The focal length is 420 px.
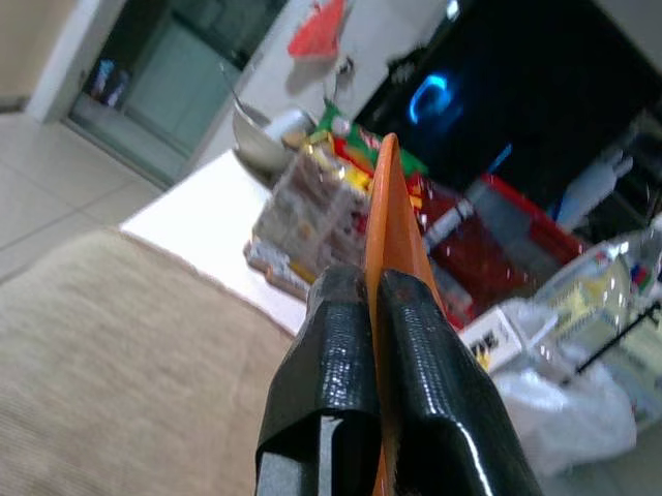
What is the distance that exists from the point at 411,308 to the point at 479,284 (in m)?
0.426

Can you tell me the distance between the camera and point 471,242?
1.580ft

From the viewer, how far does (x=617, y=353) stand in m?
0.398

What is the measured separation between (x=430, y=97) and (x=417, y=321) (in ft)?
1.766

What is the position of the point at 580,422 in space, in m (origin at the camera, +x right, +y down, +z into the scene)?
(0.186, 0.132, 0.310)

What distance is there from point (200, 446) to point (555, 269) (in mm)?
474

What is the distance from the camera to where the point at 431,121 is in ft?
1.835

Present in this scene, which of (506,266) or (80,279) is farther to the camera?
(506,266)

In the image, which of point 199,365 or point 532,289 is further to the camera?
point 532,289

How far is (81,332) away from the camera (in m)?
0.211

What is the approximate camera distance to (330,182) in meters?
0.422

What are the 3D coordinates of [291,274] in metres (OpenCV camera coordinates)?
(-0.044, 0.026, 0.413)

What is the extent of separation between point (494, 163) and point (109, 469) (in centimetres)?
55.4

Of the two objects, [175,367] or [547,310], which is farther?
[547,310]

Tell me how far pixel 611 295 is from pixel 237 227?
0.391 meters

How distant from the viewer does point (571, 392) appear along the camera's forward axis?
1.028ft

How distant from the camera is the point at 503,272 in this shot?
0.479 metres

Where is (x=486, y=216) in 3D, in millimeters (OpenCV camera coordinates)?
(195, -41, 530)

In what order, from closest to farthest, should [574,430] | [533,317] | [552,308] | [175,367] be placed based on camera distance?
[175,367] → [574,430] → [533,317] → [552,308]

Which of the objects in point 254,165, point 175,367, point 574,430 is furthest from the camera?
point 254,165

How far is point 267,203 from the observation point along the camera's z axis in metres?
0.447

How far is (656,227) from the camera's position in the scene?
0.457 meters

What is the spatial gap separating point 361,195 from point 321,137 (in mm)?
76
